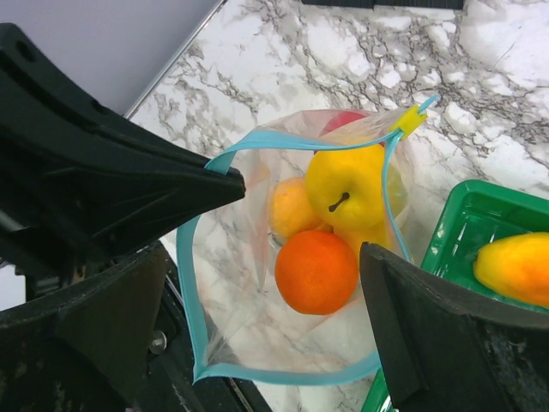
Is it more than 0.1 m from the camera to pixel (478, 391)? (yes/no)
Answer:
No
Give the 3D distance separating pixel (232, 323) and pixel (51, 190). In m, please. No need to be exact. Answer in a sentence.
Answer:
The distance separating pixel (232, 323) and pixel (51, 190) is roughly 0.32 m.
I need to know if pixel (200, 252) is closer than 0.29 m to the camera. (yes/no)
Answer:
No
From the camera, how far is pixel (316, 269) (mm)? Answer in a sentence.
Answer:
Pixel (316, 269) appears at a camera distance of 271 mm.
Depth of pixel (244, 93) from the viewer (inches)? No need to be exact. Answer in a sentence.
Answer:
Looking through the camera, pixel (244, 93) is about 18 in away.
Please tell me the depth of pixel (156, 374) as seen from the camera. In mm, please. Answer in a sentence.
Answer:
Pixel (156, 374) lies at roughly 435 mm from the camera.
